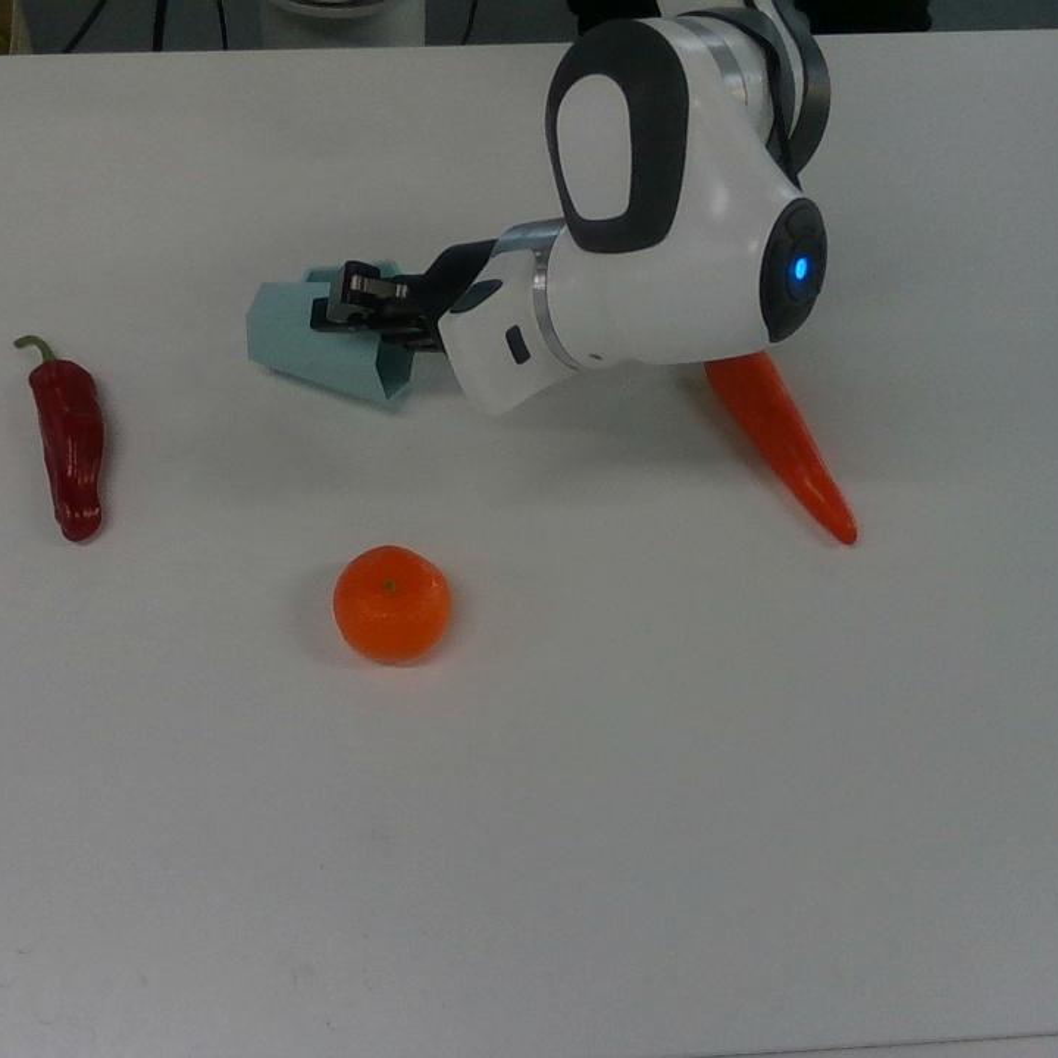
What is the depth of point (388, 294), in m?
0.806
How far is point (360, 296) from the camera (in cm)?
80.2
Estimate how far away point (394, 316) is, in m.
0.828
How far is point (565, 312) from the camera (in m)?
0.715
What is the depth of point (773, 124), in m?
0.695
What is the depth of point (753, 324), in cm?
65.4
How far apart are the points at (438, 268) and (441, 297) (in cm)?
2.0
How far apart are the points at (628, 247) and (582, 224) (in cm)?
2.7
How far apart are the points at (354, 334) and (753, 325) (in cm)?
33.1
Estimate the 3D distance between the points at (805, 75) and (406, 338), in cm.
29.5
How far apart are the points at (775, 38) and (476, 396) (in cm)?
25.0
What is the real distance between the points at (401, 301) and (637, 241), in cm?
18.2
